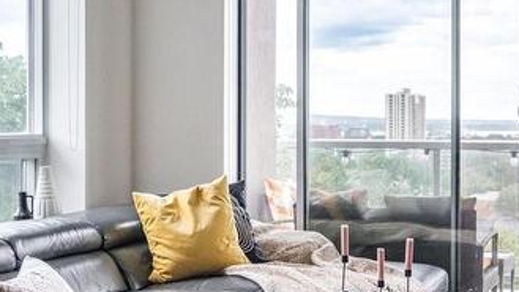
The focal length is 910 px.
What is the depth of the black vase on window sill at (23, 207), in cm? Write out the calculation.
Opposite edges: (23, 190), (23, 220)
Real span ≈ 13.9 cm
Span in the image = 220 − 190 = 30 px
Distance from the camera = focal length × real span / span in the image = 910 × 13.9 / 30 = 421.6 cm
